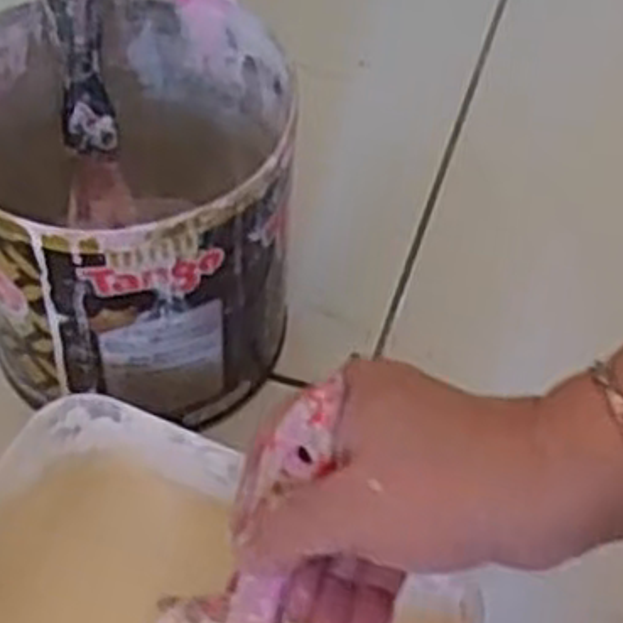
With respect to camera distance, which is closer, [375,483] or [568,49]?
[375,483]

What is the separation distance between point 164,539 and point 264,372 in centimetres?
11.1

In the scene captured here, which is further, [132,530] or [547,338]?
[547,338]

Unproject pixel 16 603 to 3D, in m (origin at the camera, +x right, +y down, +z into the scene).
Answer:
(-0.119, 0.117, 0.458)

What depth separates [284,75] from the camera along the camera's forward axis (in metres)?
0.505

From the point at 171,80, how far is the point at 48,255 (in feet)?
0.493

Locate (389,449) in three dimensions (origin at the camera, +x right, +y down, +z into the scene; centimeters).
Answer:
(2.4, 4.2, 35.5)

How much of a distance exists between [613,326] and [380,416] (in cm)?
35.6

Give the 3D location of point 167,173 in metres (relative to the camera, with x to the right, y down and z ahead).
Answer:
(-0.075, -0.072, 0.608)

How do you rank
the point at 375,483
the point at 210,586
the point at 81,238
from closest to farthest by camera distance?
the point at 375,483, the point at 81,238, the point at 210,586

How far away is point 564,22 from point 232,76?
28.0 cm

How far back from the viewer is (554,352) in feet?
2.234

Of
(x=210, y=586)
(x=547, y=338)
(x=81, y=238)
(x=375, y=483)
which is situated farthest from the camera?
(x=547, y=338)

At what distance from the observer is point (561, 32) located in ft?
2.400

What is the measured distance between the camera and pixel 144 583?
1.572ft

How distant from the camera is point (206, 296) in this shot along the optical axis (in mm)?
484

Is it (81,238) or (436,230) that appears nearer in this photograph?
(81,238)

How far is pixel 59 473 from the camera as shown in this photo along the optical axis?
19.13 inches

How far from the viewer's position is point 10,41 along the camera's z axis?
51.4 centimetres

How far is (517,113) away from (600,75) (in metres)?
0.060

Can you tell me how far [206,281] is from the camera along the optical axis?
0.481 metres

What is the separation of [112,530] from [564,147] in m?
0.365

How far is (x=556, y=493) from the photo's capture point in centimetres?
34.4
